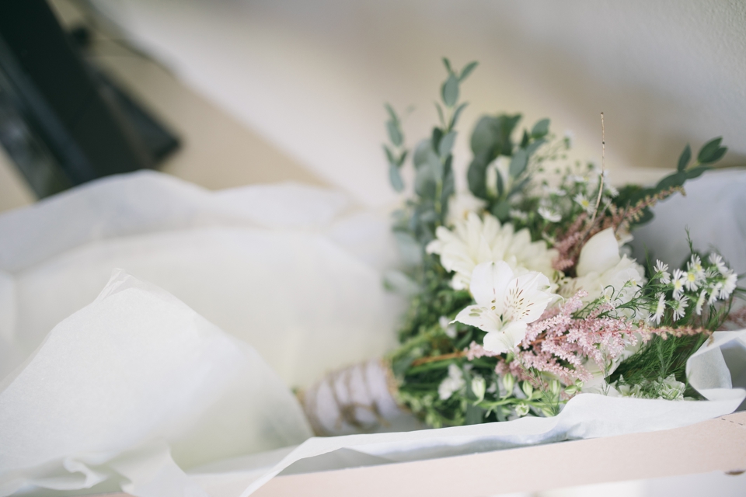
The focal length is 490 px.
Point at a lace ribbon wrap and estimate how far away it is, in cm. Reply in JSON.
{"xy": [351, 400], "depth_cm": 44.6}
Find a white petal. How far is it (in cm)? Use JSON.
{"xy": [598, 253], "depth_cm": 32.3}
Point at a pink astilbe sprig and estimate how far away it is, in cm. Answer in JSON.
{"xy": [574, 340], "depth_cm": 29.6}
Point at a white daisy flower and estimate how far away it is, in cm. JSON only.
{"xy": [487, 248], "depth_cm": 33.8}
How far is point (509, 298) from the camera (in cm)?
30.3
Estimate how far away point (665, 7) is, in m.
0.35
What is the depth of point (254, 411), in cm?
42.0
